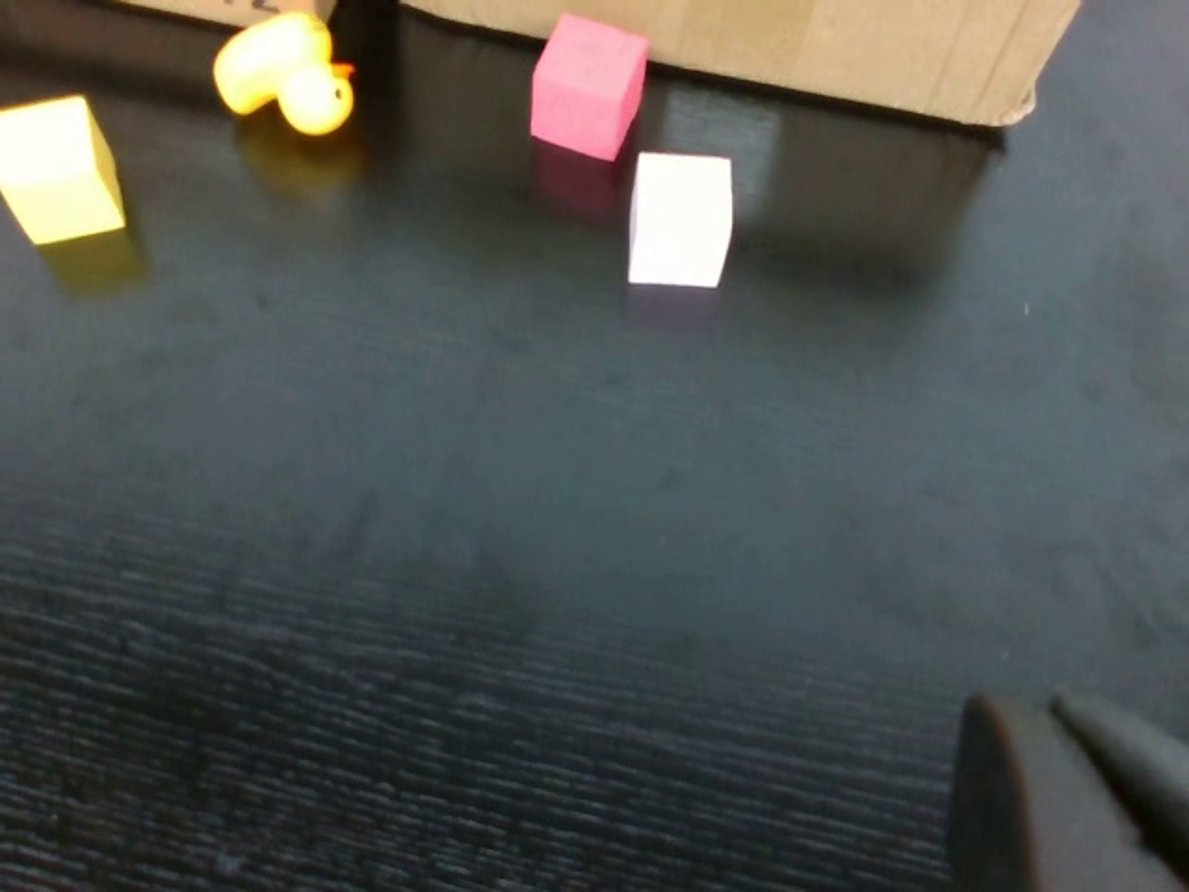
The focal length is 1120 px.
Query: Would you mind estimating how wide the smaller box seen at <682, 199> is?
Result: 38 mm
